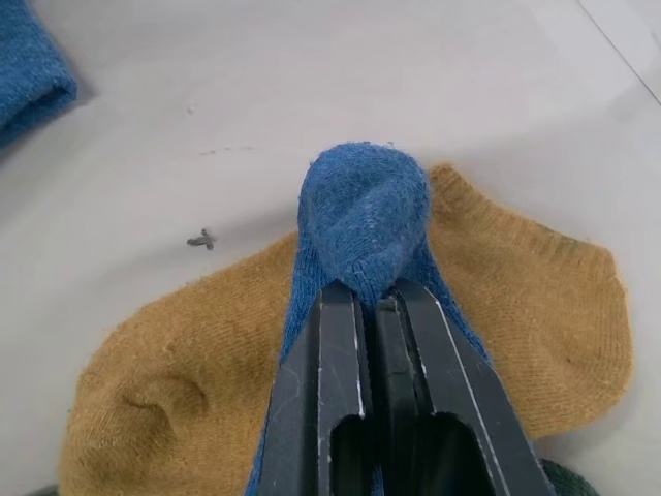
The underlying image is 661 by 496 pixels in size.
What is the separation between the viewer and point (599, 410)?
0.105m

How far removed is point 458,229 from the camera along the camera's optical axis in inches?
5.15

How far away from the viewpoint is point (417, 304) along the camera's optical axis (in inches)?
3.04

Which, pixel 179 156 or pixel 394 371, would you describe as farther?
pixel 179 156

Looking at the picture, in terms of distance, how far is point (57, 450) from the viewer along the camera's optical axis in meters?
0.105

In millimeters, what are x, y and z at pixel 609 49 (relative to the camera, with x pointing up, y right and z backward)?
(95, 136, -192)

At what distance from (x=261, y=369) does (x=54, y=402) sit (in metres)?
0.058

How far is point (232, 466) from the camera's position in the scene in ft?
0.324

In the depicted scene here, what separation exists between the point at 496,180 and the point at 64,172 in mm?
155

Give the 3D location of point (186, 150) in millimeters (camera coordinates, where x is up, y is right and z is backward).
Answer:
(36, -51, -148)

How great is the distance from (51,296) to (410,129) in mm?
136

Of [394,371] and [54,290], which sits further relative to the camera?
[54,290]

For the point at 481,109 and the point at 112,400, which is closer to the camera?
the point at 112,400

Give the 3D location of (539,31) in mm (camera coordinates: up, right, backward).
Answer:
(103, 102, -191)

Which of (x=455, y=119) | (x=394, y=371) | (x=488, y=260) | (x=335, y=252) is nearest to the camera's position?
(x=394, y=371)

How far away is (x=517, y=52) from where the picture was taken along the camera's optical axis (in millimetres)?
184

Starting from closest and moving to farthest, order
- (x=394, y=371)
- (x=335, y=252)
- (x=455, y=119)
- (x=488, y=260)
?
(x=394, y=371) → (x=335, y=252) → (x=488, y=260) → (x=455, y=119)

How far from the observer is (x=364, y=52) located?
17.3 centimetres

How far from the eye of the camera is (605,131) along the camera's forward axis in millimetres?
171

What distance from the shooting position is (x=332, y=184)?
0.098 meters

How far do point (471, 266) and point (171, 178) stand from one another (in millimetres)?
104

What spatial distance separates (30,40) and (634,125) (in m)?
0.244

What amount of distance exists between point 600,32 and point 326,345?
0.726 feet
